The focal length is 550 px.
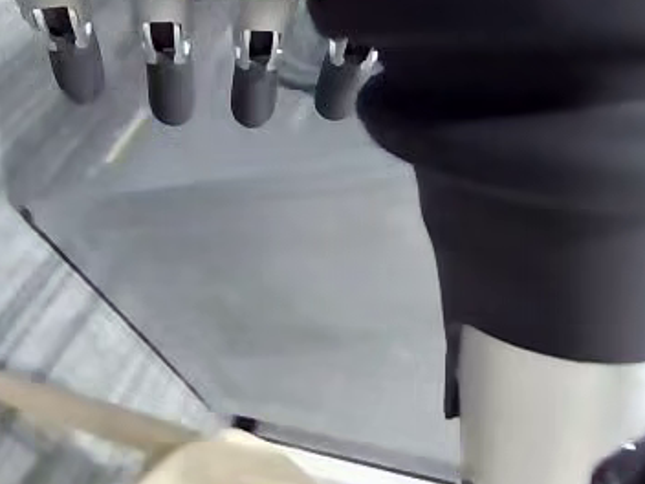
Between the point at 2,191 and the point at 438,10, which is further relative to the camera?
the point at 2,191

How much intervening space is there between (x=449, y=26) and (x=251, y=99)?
0.123 metres

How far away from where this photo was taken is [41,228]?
0.669 m

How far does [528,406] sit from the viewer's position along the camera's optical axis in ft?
0.321

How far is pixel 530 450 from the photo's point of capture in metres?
0.107

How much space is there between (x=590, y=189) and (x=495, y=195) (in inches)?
0.40

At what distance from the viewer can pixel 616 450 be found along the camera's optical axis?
0.097 metres

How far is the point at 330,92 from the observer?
7.00 inches

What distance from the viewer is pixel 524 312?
0.082m

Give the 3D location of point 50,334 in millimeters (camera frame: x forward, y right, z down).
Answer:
(674, -338, 114)

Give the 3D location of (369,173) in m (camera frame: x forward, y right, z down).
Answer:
(0.394, 0.032, -0.049)

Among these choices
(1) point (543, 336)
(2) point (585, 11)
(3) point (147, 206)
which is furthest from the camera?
(3) point (147, 206)

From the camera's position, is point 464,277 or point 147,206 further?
point 147,206

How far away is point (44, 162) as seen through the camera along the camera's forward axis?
26.28 inches

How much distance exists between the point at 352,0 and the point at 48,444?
0.743 metres

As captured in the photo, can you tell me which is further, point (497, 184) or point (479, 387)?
point (479, 387)

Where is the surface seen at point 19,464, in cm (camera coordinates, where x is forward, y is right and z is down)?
(63.8, -35.1, 25.5)

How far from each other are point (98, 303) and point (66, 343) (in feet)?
0.205

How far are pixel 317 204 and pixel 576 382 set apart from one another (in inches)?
14.17

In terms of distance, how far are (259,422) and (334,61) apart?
2.789 feet

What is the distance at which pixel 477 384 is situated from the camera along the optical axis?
0.340ft

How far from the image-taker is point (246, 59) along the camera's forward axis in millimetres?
145

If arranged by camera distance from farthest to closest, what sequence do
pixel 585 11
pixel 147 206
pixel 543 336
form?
1. pixel 147 206
2. pixel 543 336
3. pixel 585 11
